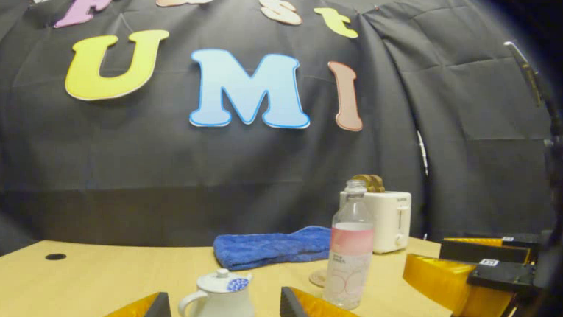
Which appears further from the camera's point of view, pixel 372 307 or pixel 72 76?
pixel 72 76

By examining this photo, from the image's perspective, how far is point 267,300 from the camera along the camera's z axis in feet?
1.034

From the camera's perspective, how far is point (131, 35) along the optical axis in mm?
638

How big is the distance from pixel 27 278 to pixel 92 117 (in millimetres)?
556

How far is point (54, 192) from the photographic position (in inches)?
17.86

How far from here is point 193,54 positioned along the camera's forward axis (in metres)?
0.707

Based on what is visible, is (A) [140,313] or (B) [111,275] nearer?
(A) [140,313]

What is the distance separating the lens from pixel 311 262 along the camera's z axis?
1.683 feet

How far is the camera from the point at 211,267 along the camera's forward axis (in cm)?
44.6

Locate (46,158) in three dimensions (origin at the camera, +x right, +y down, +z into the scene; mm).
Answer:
(-702, -40, 455)

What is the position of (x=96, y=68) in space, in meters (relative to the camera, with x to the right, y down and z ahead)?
(-0.582, -0.386, 0.567)

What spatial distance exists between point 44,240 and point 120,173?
39.3 cm

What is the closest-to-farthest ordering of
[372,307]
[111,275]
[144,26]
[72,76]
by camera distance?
[372,307], [111,275], [72,76], [144,26]

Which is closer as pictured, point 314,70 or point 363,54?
point 314,70

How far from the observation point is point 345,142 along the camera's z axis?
839 mm

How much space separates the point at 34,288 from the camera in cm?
16.6

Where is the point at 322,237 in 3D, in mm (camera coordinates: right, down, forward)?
(124, 240, 615)

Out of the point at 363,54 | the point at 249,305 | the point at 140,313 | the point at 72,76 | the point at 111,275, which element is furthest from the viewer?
the point at 363,54

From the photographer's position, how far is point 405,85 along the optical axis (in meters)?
1.062

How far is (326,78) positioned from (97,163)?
864 mm

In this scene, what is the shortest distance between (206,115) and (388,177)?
735 millimetres

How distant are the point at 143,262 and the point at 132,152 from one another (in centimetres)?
35.8

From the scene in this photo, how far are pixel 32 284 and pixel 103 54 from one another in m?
0.828
